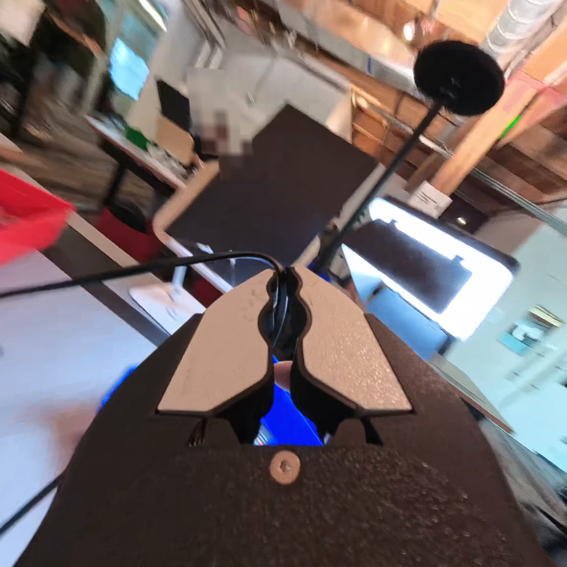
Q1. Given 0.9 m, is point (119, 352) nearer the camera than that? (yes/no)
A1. Yes

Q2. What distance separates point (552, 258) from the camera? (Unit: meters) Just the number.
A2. 3.786

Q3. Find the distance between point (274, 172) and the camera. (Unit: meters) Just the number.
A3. 0.601

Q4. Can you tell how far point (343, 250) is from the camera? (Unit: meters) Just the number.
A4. 0.411

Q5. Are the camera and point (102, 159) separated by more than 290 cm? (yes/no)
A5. Yes

